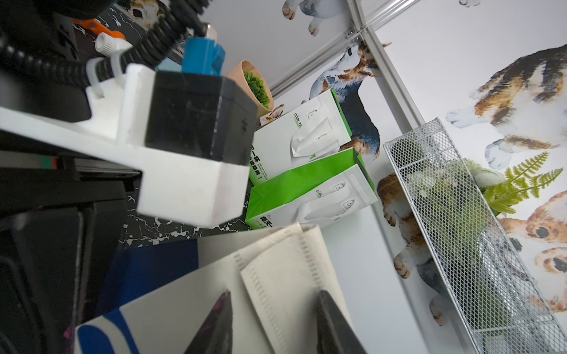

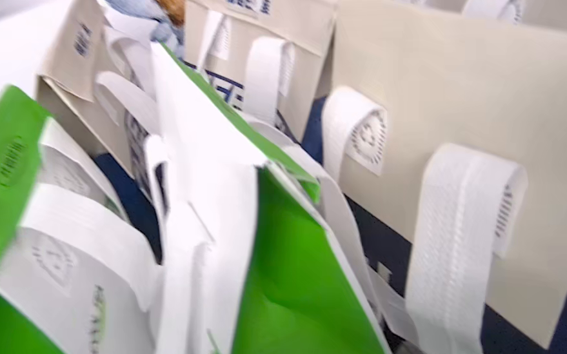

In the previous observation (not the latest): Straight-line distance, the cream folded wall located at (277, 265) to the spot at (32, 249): 8.7 centimetres.
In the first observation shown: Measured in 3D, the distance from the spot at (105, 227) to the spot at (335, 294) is 11.1 centimetres.
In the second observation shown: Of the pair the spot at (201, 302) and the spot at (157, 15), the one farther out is the spot at (157, 15).
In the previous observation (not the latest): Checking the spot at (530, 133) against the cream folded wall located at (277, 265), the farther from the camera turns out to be the spot at (530, 133).
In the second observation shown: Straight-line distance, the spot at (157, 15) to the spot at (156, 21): 0.7 centimetres.
